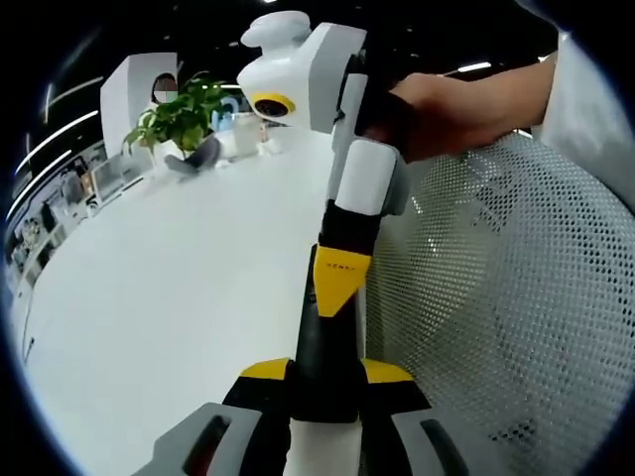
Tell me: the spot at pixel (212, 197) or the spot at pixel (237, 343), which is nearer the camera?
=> the spot at pixel (237, 343)
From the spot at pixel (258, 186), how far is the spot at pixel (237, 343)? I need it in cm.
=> 28.6 centimeters
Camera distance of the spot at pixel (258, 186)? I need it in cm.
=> 34.3 centimeters
